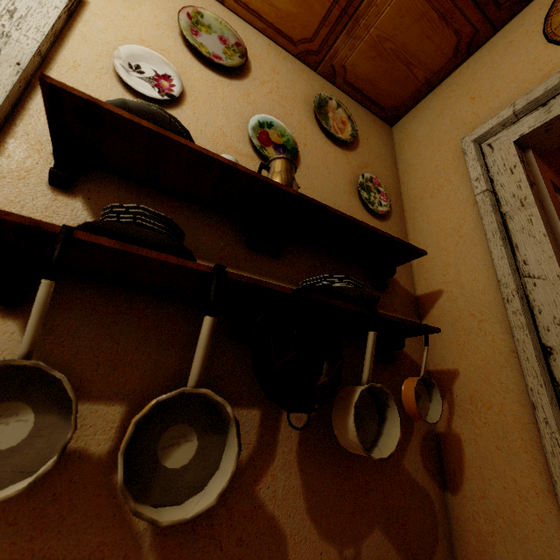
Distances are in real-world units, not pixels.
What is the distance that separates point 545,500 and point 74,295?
180 centimetres

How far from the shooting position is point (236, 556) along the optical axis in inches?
32.9

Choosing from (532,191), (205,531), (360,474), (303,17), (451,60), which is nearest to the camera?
(205,531)

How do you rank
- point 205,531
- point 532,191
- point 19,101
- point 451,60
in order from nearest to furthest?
point 205,531 → point 19,101 → point 532,191 → point 451,60

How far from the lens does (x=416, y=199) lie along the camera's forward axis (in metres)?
1.91

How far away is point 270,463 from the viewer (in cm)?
97

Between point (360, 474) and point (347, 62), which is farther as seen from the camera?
point (347, 62)

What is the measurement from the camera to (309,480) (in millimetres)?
1021

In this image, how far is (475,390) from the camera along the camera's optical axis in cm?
134

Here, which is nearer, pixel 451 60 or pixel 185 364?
pixel 185 364

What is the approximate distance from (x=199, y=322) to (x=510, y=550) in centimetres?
151

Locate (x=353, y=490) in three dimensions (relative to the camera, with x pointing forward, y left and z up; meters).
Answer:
(1.10, -0.29, -0.83)

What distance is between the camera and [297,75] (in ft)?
5.96

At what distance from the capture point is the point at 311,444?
1.07 meters

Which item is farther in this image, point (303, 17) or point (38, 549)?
point (303, 17)

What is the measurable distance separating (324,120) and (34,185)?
1.57m

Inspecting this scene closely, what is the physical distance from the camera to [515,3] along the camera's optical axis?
1.57m

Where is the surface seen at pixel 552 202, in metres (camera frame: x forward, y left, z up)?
(1.35, -1.32, 0.37)

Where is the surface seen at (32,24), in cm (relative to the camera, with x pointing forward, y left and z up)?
(96, 84, 87)

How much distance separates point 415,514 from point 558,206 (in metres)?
1.61

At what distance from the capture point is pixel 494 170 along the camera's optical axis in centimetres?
151

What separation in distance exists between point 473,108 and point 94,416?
2396 mm

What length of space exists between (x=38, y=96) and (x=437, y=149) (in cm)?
209
